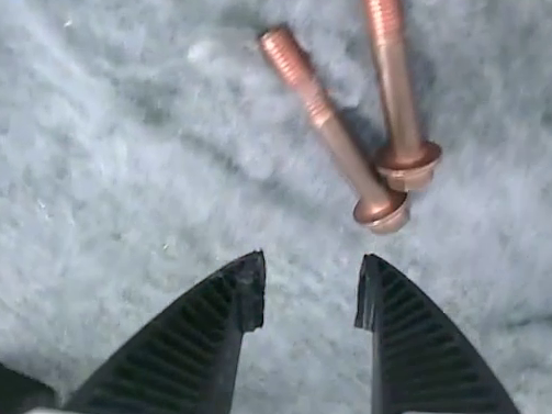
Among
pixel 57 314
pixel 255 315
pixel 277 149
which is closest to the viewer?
pixel 255 315

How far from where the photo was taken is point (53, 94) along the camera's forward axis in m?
0.169

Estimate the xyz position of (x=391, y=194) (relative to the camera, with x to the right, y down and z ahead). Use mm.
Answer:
(40, -4, 172)

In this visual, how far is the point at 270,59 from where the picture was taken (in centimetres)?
14.9

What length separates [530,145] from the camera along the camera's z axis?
0.529 ft

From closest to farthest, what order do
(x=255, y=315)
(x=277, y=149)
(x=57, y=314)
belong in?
(x=255, y=315) → (x=277, y=149) → (x=57, y=314)

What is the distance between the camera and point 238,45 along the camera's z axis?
152 millimetres

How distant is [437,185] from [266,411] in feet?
0.538

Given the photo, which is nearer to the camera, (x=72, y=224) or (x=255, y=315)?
(x=255, y=315)

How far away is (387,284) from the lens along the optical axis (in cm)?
11.6

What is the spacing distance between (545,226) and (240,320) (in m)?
0.127

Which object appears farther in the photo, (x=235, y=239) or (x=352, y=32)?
(x=235, y=239)

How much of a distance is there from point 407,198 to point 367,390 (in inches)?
4.68

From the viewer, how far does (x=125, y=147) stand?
18.0cm

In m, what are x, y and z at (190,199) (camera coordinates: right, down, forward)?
(-0.032, -0.003, 0.190)

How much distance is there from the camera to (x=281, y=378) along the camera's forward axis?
9.93 inches

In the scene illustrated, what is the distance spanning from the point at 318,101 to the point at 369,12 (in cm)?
3.1

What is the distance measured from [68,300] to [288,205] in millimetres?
118

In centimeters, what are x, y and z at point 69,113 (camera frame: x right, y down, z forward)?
(-7.1, -3.2, 17.3)

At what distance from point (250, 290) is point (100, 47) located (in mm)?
95

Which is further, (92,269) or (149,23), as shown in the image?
(92,269)

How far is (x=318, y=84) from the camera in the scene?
0.505ft

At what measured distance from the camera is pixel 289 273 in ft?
0.682
